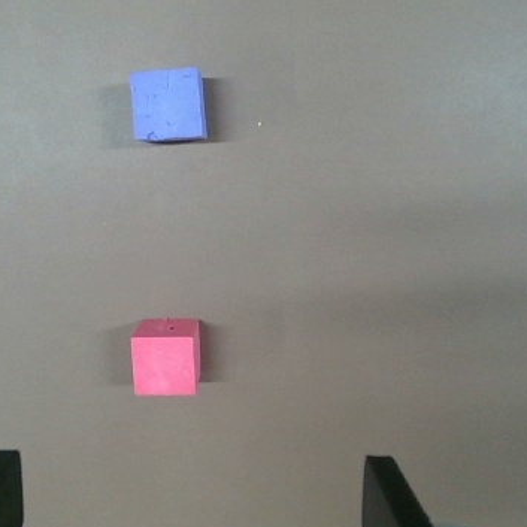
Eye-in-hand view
### Suppose the image is mirrored so that its top and bottom trade places. Is the purple block at (167, 94) then on the right or left side?
left

### Measuring the small reddish cube at (163, 344)'s sideways offset from the gripper along the camera's left-to-right axis, is it negative or positive?
negative

